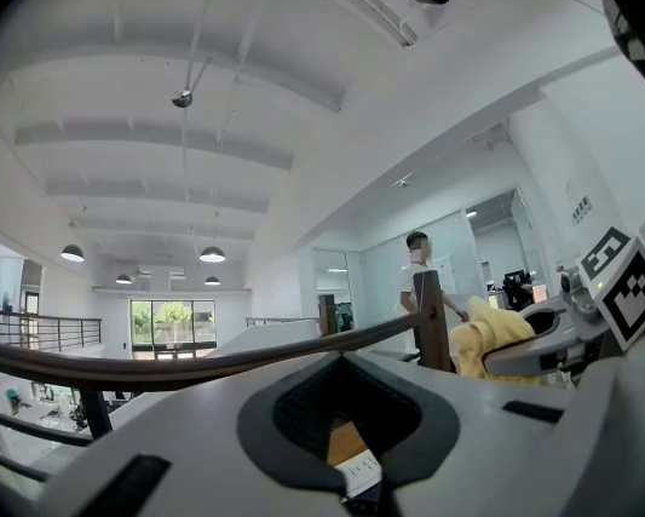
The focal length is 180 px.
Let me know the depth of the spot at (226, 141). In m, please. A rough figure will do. 2.5 m
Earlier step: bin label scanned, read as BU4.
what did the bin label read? BU4
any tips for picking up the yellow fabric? Pinch a loose fold and lift slowly so it doesn't snag on whatever is next to it.
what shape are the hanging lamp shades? They're dome-shaped, like shallow upside-down bowls.
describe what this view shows A wide-angle view of a bright white two-level interior with a curved railing, hanging lamps, a person standing by draped yellow fabric, and black-and-white square markers at the right edge.
